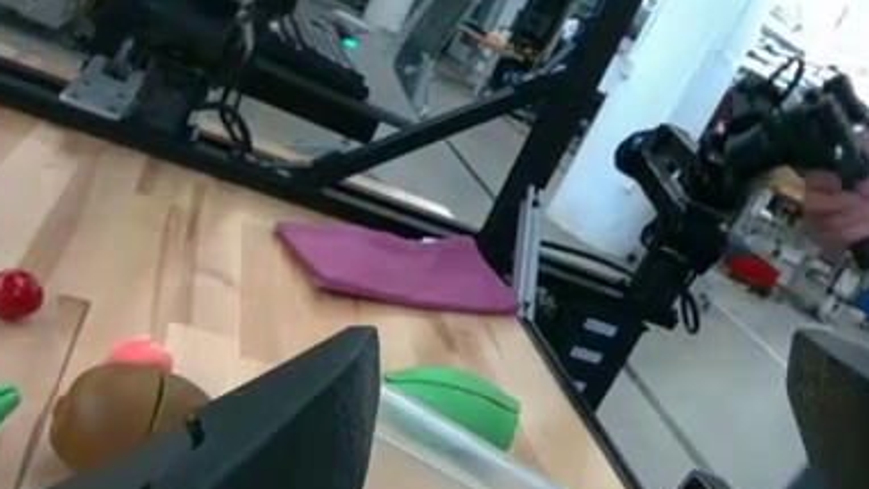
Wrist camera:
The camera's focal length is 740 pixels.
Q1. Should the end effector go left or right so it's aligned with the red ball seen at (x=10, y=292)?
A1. Relative to my fingers, the red ball seen at (x=10, y=292) is on my left.

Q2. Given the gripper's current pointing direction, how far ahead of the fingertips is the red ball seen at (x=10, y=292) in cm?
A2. Looking down the gripper's axis, the fingertips are behind the red ball seen at (x=10, y=292) by 24.9 centimeters.

